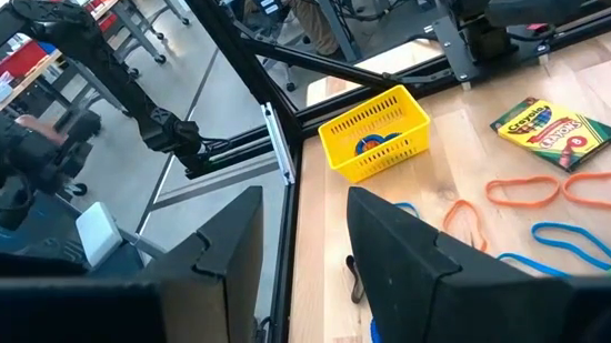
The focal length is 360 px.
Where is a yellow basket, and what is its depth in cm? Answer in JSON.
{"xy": [390, 114], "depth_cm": 59.4}
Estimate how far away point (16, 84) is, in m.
2.97
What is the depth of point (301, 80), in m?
2.51
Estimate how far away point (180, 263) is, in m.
0.06
